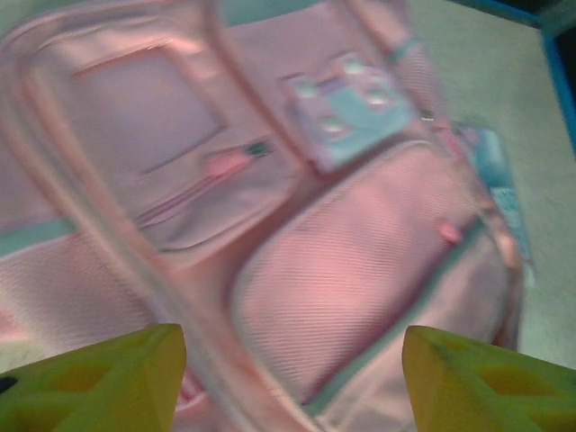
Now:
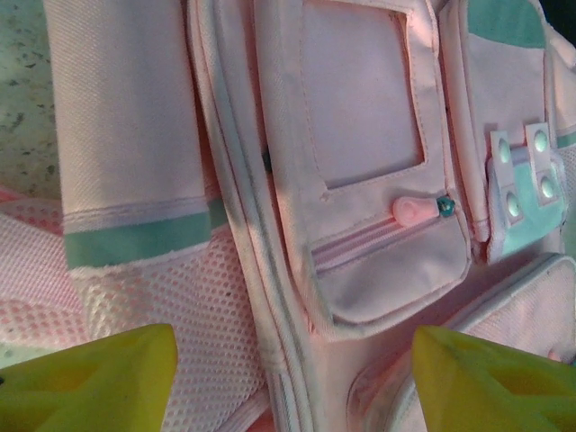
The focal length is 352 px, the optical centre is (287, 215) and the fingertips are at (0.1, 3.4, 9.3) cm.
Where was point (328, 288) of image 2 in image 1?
[154, 233]
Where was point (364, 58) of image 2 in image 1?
[145, 84]
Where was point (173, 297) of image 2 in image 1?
[41, 277]
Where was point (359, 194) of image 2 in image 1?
[173, 169]
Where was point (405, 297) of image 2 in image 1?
[227, 221]
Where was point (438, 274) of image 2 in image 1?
[258, 197]
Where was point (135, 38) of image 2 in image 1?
out of view
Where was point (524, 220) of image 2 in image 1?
[354, 130]
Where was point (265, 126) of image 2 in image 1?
[74, 158]
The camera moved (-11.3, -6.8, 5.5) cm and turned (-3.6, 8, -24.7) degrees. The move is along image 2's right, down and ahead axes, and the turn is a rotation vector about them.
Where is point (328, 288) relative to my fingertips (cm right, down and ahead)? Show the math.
In image 1: (154, 233)
Lens distortion: small
Corrected for the turn = (154, 233) rotated by (3.6, -8, 24.7) degrees = (105, 140)
Parallax in x = 105 - 328 = -223 px
Pixels from centre = 105 - 287 = -182 px
Depth = (focal length * move right - pixels from centre * move ahead) / parallax = (352 * (-11.3) - (-182) * 5.5) / (-223) = (-3977.6 - (-1001)) / (-223) = -2976.6 / (-223) = 13.3 cm
Right of the camera = (x - centre x) * depth / focal length = (328 - 287) * 13.3 / 352 = 1.5 cm
Down from the camera = (y - centre y) * depth / focal length = (288 - 215) * 13.3 / 352 = 2.8 cm
Offset = (right, down, depth) - fingertips = (1.5, 2.8, 13.3) - (0.1, 3.4, 9.3) = (1.4, -0.6, 4.0) cm
Between the fingers? no
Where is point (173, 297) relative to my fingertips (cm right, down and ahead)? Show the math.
In image 1: (41, 277)
Lens distortion: small
Corrected for the turn = (41, 277) rotated by (3.6, -8, 24.7) degrees = (-39, 129)
Parallax in x = -39 - 173 = -212 px
Pixels from centre = -39 - 287 = -326 px
Depth = (focal length * move right - pixels from centre * move ahead) / parallax = (352 * (-11.3) - (-326) * 5.5) / (-212) = (-3977.6 - (-1793)) / (-212) = -2184.6 / (-212) = 10.3 cm
Right of the camera = (x - centre x) * depth / focal length = (173 - 287) * 10.3 / 352 = -3.3 cm
Down from the camera = (y - centre y) * depth / focal length = (297 - 215) * 10.3 / 352 = 2.4 cm
Offset = (right, down, depth) - fingertips = (-3.3, 2.4, 10.3) - (0.1, 3.4, 9.3) = (-3.4, -1.0, 1.0) cm
Between the fingers? maybe
